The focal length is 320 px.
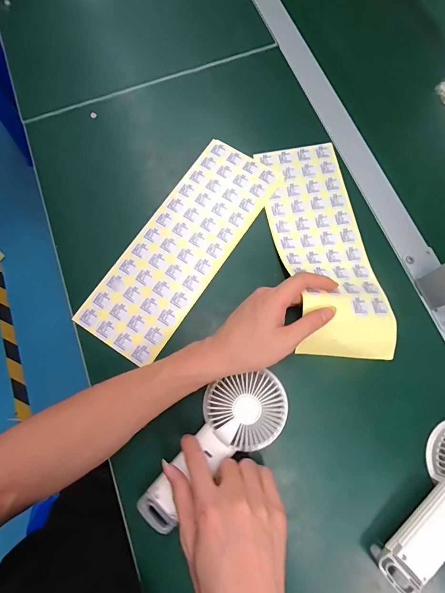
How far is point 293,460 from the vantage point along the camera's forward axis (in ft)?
1.126

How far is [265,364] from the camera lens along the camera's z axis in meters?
0.319

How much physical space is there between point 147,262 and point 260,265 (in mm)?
139

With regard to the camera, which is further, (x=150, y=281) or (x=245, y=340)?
(x=150, y=281)

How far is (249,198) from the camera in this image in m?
0.425

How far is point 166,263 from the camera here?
40.0 centimetres

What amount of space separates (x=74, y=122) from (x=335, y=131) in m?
0.375

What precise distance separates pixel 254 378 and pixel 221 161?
29.1cm

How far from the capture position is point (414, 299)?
380mm

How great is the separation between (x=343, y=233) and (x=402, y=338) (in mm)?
144

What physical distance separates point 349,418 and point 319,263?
0.176 metres

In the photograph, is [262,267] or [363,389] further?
[262,267]

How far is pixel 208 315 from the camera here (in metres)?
0.383

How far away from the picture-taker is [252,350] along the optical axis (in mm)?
308

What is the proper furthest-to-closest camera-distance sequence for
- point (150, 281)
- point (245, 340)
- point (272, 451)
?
1. point (150, 281)
2. point (272, 451)
3. point (245, 340)

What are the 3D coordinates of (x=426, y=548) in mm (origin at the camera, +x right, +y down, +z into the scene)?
(185, 230, 295)

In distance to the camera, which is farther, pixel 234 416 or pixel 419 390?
pixel 419 390

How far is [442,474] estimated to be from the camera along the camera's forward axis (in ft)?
1.057

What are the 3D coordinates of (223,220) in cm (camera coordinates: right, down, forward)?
(0.1, -9.7, 41.6)

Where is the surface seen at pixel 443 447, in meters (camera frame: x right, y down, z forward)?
(0.226, 0.155, 0.332)

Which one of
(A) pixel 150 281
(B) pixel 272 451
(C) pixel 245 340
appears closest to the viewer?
(C) pixel 245 340

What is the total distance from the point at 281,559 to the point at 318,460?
4.27 inches

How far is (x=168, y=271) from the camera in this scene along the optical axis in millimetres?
398
